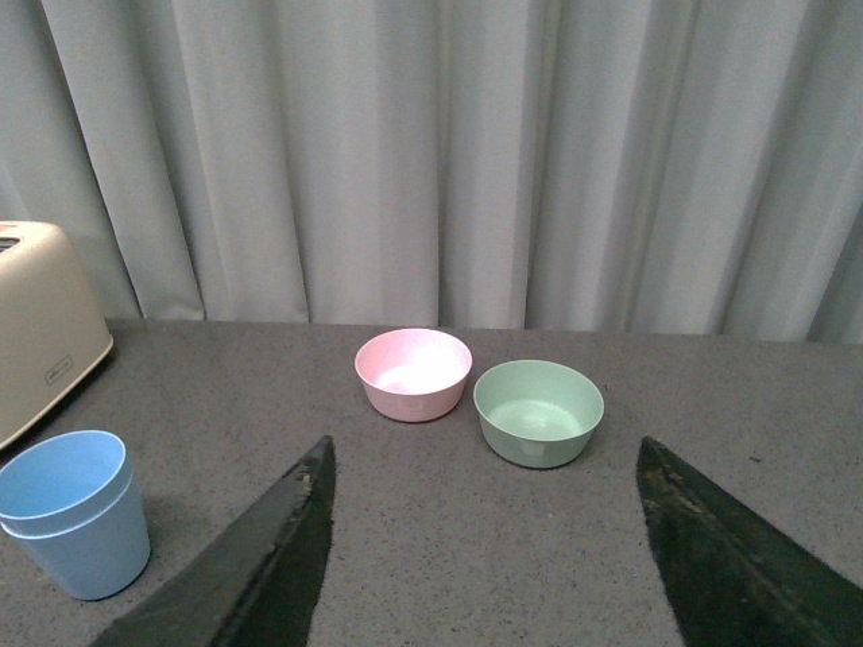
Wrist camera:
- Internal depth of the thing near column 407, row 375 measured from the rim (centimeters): 4.6
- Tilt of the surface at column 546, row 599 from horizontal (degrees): 0
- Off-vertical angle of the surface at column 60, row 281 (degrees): 2
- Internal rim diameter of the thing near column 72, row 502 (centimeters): 7.0
